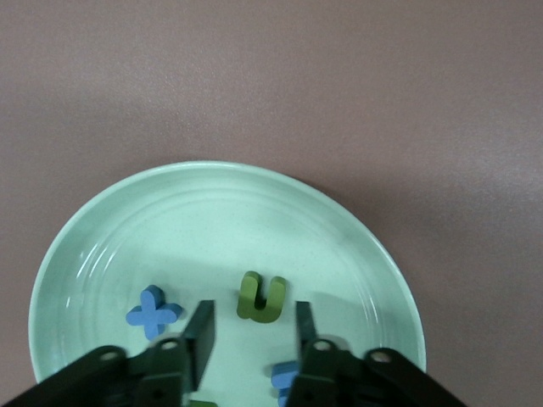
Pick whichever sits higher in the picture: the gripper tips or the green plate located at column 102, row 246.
The green plate located at column 102, row 246.

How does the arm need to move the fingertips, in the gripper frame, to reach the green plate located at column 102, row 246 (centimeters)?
Left by 8.1 cm, up by 4.0 cm, forward by 1.3 cm.

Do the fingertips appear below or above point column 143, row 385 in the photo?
Above.

